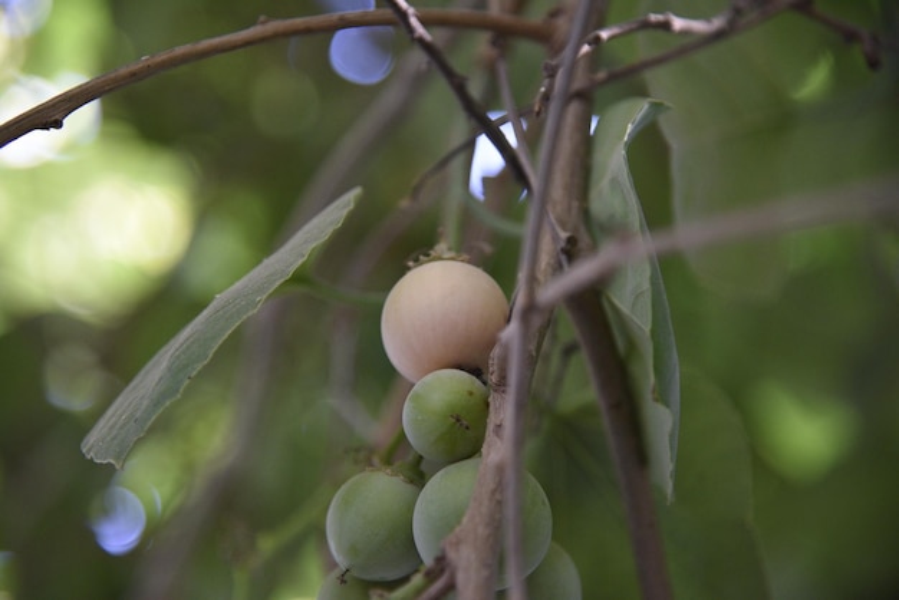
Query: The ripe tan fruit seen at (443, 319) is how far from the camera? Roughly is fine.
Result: Roughly 11 inches from the viewpoint.
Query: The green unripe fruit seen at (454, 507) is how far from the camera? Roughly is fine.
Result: Roughly 10 inches from the viewpoint.
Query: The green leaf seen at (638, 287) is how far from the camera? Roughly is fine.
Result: Roughly 11 inches from the viewpoint.
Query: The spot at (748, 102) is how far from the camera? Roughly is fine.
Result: Roughly 15 inches from the viewpoint.
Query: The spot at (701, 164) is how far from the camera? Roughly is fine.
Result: Roughly 15 inches from the viewpoint.
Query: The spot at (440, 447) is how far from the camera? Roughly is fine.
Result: Roughly 10 inches from the viewpoint.
